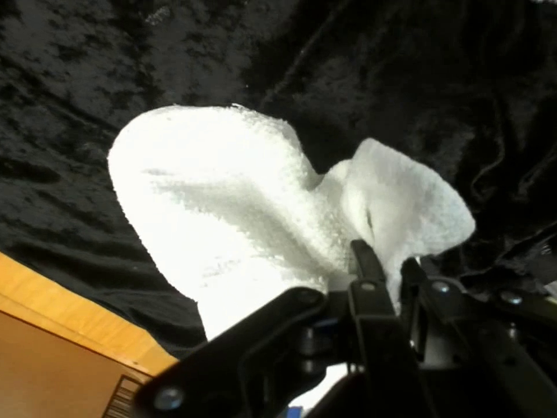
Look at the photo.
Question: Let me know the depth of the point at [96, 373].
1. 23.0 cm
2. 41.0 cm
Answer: 2. 41.0 cm

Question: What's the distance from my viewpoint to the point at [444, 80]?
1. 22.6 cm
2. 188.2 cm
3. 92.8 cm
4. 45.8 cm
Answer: 1. 22.6 cm

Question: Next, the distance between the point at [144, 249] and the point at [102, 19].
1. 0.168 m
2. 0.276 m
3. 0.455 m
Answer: 1. 0.168 m

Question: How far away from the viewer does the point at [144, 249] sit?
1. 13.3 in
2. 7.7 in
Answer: 1. 13.3 in

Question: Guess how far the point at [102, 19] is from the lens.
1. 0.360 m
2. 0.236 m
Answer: 2. 0.236 m

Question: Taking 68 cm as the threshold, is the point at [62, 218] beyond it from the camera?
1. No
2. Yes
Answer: 1. No

